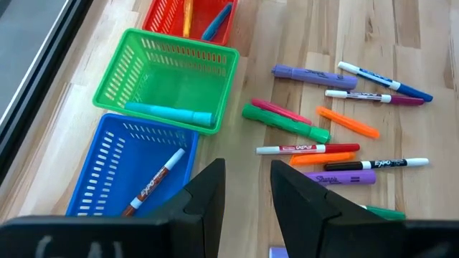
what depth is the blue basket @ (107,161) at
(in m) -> That's 0.276 m.
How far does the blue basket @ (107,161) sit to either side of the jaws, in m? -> It's 0.158 m left.
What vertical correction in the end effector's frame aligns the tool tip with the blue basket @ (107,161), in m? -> You'd move 0.073 m down.
